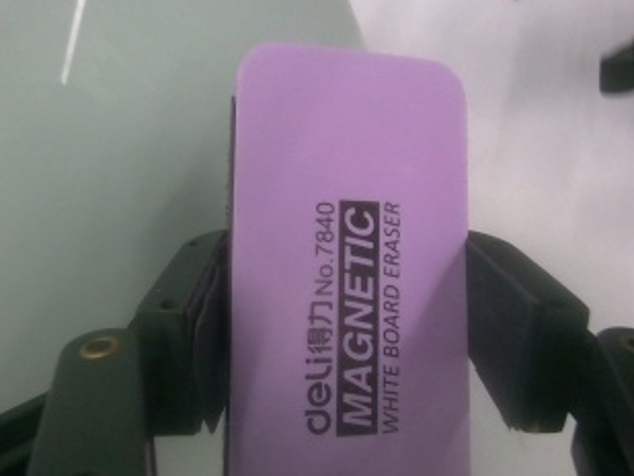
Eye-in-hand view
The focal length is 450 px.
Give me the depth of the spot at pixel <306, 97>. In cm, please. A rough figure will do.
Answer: I'd say 8 centimeters.
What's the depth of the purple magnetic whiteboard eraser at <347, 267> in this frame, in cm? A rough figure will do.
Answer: Depth: 8 centimeters.
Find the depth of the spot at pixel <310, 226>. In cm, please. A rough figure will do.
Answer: I'd say 8 centimeters.
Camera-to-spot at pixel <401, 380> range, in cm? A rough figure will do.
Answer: 8 centimeters, roughly.
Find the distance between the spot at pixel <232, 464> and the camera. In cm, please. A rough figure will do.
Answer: 7 centimeters or so.
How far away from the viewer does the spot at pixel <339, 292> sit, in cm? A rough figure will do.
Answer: 8 centimeters, roughly.
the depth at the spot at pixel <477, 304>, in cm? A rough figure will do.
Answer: That's 8 centimeters.
